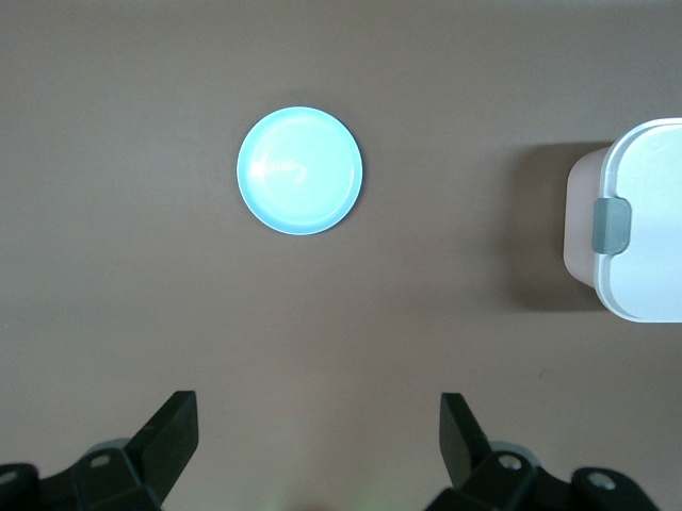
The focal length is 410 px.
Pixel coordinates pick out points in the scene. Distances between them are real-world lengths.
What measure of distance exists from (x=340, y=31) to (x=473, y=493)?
633mm

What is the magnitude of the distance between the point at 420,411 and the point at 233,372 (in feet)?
1.034

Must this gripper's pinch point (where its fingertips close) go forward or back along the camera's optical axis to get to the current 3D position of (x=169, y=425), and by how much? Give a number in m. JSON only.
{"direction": "back", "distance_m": 0.037}

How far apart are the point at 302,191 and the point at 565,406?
55.4cm

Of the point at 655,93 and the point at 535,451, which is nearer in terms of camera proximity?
the point at 655,93

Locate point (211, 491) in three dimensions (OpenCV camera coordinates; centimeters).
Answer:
(-23.2, 40.4, 71.5)

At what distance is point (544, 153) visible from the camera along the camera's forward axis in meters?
0.614

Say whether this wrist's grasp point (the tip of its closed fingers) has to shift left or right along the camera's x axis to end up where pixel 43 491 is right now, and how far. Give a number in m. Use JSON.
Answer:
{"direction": "left", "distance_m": 0.064}

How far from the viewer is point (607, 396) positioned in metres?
0.674

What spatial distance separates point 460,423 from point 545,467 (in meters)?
0.715

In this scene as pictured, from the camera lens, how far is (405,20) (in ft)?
1.932

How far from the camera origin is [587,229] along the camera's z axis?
1.761 feet

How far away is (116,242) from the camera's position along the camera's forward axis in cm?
64.8

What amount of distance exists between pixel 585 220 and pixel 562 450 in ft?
1.333

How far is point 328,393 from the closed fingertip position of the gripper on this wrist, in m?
0.541

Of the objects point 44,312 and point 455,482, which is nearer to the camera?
point 455,482

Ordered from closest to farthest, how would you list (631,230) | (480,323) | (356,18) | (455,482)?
(455,482), (631,230), (356,18), (480,323)

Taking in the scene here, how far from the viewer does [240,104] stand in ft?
2.006

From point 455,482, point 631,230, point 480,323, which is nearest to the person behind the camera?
point 455,482

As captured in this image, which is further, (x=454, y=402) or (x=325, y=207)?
(x=325, y=207)

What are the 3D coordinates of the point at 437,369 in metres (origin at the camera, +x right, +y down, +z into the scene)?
(0.152, 0.179, 0.671)

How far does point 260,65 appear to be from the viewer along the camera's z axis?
602mm

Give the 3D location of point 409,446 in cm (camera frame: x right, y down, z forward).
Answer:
(11.1, 31.5, 69.4)

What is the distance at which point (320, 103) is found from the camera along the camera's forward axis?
609mm

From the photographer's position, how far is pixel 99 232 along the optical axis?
2.119 feet

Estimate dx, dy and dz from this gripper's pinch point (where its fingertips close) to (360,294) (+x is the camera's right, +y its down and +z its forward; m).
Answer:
(0.036, -0.008, 0.489)

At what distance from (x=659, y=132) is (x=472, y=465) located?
0.508 m
